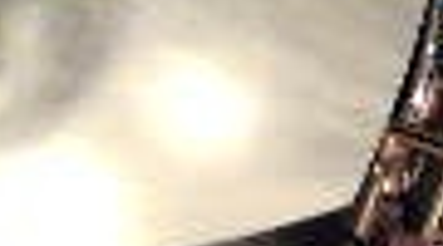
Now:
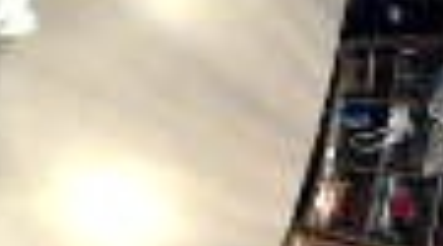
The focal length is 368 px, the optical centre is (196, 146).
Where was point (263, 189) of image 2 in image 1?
[370, 73]
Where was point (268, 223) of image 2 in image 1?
[371, 110]
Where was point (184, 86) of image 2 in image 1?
out of view
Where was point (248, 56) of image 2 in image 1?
out of view
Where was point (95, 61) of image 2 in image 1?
out of view
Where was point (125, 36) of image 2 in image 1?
out of view
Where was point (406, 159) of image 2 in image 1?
out of view
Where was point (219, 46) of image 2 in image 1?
out of view
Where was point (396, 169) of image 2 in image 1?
out of view
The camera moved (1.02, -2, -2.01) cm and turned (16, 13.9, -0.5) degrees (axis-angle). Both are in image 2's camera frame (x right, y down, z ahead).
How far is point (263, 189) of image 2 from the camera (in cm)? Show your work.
Match in image 1: (370, 73)
Lens distortion: too large to triangulate
Depth by eye ≈ 48.3 cm
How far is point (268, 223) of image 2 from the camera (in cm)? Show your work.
Match in image 1: (371, 110)
Lens distortion: too large to triangulate
Depth by eye ≈ 50.1 cm
